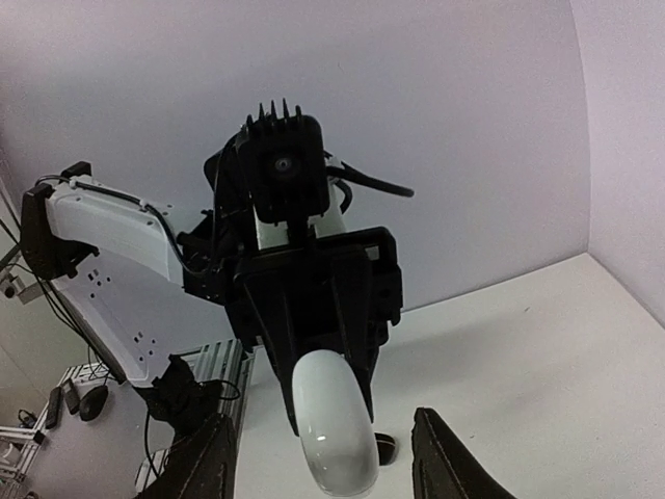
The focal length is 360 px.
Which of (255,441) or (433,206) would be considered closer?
(255,441)

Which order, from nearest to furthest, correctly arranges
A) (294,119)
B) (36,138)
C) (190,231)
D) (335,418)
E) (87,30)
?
(335,418), (294,119), (190,231), (87,30), (36,138)

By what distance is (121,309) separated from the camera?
414 millimetres

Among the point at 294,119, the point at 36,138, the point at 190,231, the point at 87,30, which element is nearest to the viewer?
the point at 294,119

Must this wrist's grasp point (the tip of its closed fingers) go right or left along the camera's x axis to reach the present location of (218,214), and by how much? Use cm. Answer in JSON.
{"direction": "left", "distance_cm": 8.4}

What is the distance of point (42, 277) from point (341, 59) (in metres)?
0.487

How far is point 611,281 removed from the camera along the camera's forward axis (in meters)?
0.506

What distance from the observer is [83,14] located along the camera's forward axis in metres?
0.391

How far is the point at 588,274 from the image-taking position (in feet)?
1.792

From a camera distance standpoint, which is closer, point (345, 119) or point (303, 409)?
point (303, 409)

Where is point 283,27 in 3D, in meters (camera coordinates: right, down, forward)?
(-0.059, -0.310, 0.430)

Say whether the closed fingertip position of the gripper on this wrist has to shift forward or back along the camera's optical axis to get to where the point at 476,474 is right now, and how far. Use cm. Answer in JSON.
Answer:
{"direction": "back", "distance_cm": 3.3}

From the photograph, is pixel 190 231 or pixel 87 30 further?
pixel 87 30

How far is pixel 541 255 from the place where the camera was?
0.607 metres

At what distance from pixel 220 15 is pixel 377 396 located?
1.989 feet

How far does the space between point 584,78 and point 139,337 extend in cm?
79.8

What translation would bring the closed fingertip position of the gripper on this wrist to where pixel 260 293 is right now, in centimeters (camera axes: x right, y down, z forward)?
(-3.2, -3.0, 8.2)

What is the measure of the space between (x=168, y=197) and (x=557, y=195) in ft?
2.222

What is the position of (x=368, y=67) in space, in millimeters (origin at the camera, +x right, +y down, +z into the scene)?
(61, -259, 459)

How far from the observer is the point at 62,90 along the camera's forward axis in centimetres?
44.7

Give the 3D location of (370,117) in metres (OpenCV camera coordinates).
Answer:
(0.066, -0.193, 0.495)

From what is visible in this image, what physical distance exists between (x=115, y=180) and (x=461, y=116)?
570mm

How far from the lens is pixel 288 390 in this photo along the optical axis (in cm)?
13.4

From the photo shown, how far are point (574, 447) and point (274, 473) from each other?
40.1 cm

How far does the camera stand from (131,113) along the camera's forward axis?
1.568 ft

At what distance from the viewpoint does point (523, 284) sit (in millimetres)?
597

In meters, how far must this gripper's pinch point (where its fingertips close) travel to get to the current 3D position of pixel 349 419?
0.009
